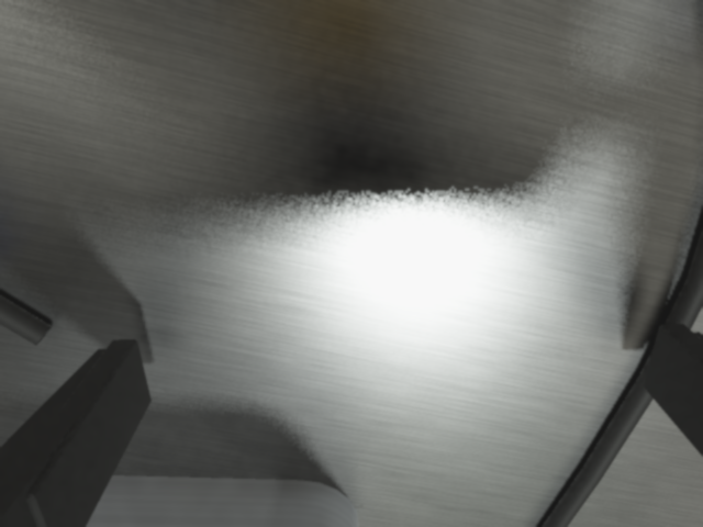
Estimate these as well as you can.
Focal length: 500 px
**Let me know the depth of the point at (308, 348). (in m)**
About 0.12 m

**please estimate depth for the point at (336, 418)
(in m)**
About 0.13 m

**If I'm looking through this camera, how far away is the point at (256, 380), in m?**
About 0.12 m

**Estimate the distance from the camera to the point at (289, 202). (in m)**
About 0.10 m

**The point at (604, 447) is how far from the camera, in m?**
About 0.13 m

